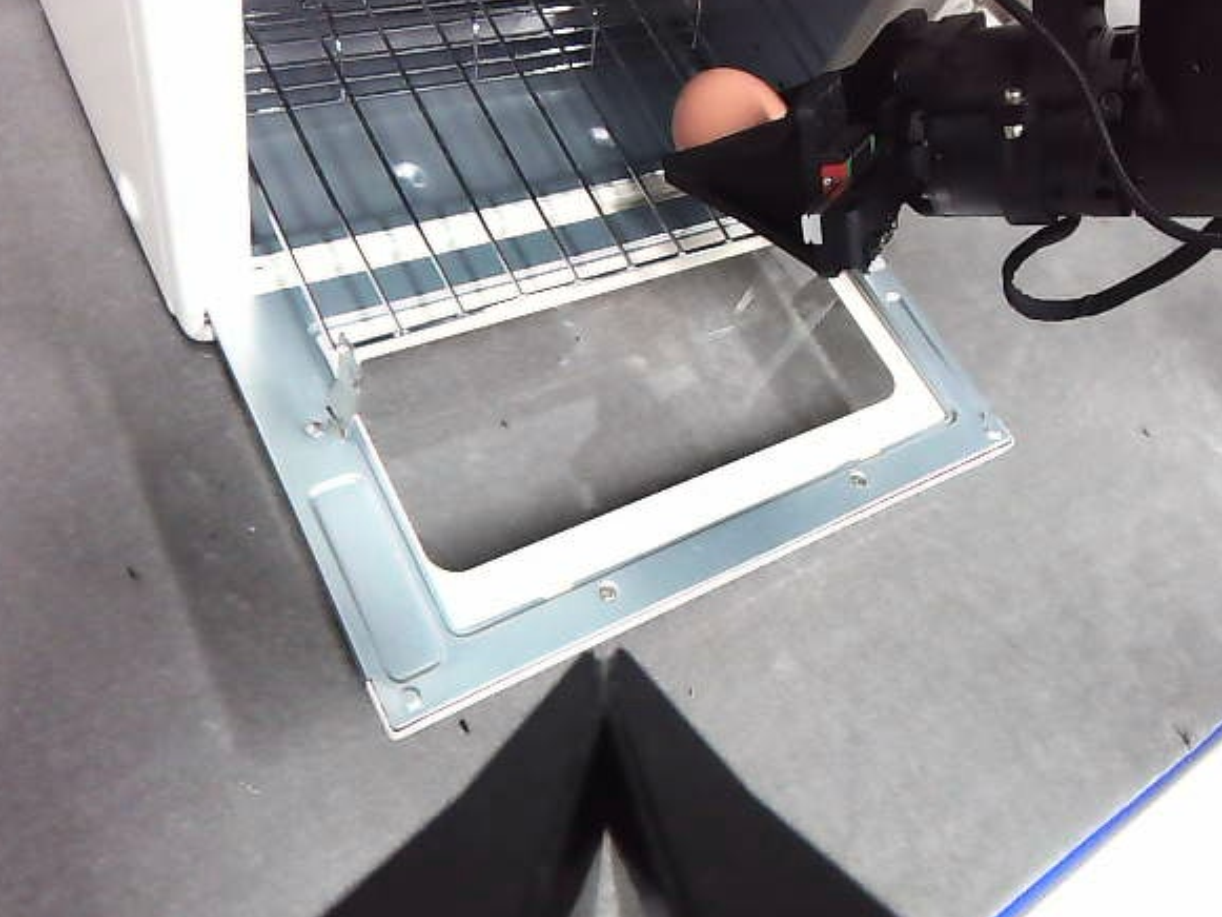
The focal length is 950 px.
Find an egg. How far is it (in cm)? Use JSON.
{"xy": [724, 99], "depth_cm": 37.9}
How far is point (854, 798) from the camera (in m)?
0.371
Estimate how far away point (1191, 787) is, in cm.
41.8
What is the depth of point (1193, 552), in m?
0.487
